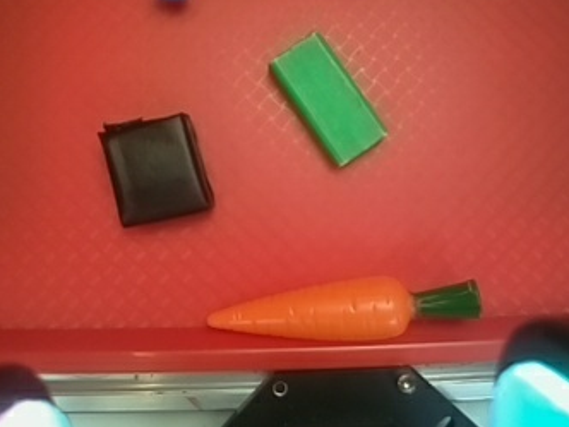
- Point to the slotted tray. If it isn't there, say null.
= null
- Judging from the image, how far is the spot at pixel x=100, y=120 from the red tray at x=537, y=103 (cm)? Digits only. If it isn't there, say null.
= 22.9
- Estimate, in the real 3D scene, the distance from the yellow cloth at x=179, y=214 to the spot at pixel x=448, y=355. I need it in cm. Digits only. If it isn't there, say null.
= null
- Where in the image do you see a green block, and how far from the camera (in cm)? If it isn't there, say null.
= x=328, y=98, 27.9 centimetres
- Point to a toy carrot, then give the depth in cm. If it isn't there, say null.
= x=341, y=309, 26.8 centimetres
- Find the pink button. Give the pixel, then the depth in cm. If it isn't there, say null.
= null
